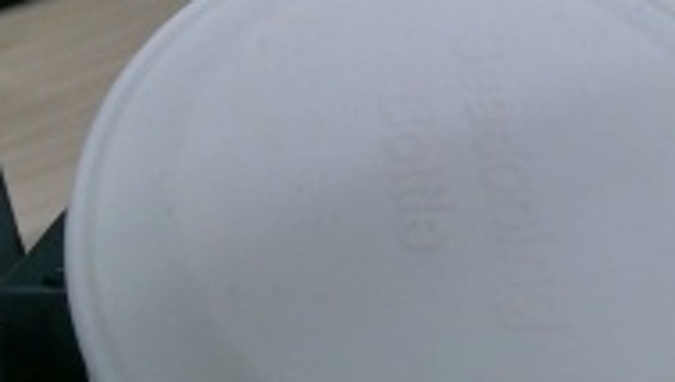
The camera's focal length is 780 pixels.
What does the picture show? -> A blurry close-up of a round, white, lid-like object with faint raised or pressed lettering, above a wood-look surface.
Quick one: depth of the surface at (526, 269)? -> 7.1 centimeters
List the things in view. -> There is a round white lid-like object, a light wood-look surface and some dark parts at the left edge.
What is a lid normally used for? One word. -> Covering
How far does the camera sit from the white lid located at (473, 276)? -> 7.1 centimeters
